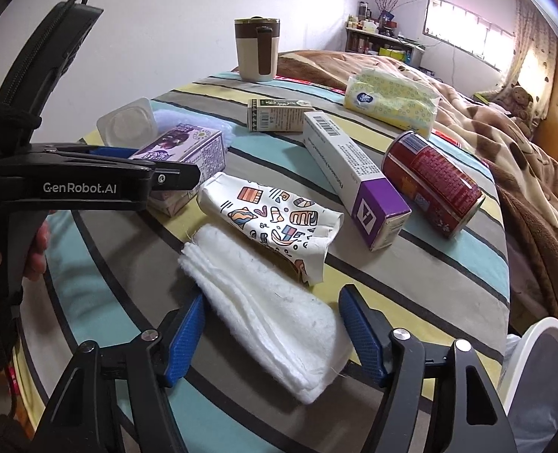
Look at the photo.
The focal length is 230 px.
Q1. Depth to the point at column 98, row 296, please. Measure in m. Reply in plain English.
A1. About 0.111 m from the camera.

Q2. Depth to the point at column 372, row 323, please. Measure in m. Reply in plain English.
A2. About 0.080 m from the camera.

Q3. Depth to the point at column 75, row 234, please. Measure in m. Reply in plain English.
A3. About 0.141 m from the camera.

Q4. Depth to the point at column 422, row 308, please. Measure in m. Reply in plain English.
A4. About 0.116 m from the camera.

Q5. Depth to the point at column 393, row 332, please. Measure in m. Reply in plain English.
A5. About 0.072 m from the camera.

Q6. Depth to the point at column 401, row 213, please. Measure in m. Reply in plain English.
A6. About 0.120 m from the camera.

